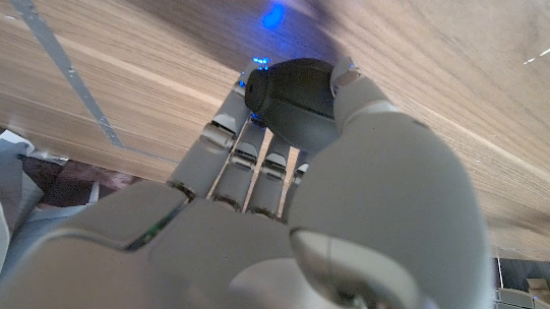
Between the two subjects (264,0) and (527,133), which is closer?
(264,0)

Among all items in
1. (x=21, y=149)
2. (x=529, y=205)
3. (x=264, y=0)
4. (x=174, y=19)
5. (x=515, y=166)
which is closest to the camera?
(x=264, y=0)

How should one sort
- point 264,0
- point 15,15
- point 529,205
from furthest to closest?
point 529,205 → point 15,15 → point 264,0

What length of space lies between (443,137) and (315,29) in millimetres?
167

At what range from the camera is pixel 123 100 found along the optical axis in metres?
0.268

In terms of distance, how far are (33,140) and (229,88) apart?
551 mm

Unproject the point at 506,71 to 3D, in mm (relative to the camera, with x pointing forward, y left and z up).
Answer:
(143, -149, 49)

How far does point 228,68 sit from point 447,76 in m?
0.162

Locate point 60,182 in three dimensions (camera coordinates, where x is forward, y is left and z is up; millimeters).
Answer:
(567, 524, -64)

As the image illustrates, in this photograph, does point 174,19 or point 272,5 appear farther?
point 174,19

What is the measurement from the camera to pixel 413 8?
12.1 cm

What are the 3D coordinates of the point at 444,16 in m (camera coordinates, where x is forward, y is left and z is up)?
(0.122, -0.092, 0.068)

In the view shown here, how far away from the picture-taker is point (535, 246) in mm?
546

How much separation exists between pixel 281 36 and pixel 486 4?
110 mm

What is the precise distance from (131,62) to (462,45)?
24.8cm

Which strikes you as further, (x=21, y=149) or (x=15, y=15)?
(x=21, y=149)

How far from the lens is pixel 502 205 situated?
347 millimetres

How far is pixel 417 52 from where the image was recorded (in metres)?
0.143

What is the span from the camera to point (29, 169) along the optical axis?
0.560m

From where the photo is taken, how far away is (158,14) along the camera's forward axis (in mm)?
156

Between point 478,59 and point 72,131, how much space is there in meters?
0.538

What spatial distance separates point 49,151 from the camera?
56.3 centimetres

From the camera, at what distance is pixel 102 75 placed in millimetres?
233
